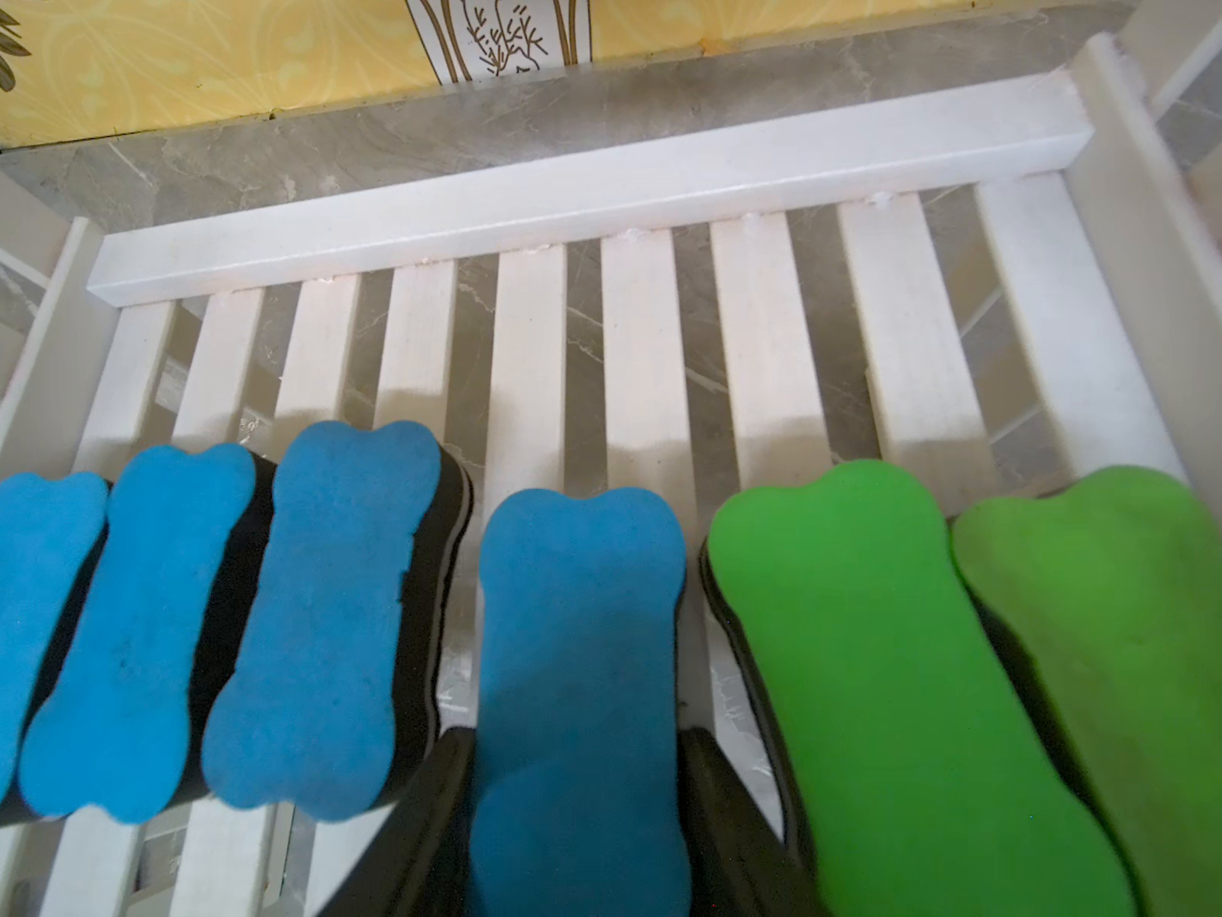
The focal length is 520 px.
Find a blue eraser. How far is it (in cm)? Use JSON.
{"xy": [575, 794], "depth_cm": 8.2}
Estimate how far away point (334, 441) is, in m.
0.115
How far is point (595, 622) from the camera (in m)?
0.092
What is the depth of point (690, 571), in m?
0.111
